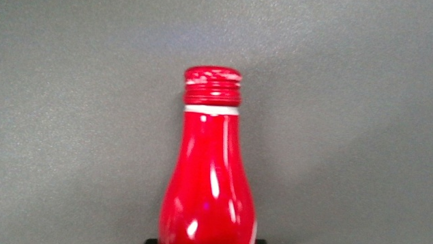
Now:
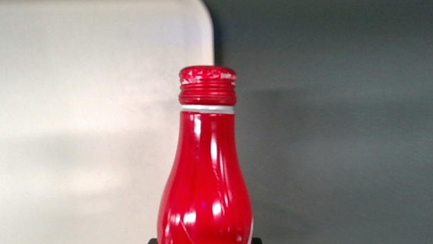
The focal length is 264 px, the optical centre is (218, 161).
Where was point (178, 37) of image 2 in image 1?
out of view
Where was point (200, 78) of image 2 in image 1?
moved
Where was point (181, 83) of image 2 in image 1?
moved
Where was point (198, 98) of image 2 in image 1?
moved
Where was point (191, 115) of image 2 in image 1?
moved
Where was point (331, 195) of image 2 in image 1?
[65, 176]
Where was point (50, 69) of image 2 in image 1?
out of view
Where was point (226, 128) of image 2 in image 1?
moved
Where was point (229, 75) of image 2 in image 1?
moved
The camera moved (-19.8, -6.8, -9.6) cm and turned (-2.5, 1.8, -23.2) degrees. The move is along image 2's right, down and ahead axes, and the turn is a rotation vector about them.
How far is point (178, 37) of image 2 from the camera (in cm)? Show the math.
Match in image 1: out of view, so can't triangulate
Depth: about 21.4 cm
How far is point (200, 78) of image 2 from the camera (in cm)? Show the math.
Match in image 1: it moved, so can't triangulate
Depth: about 11.8 cm
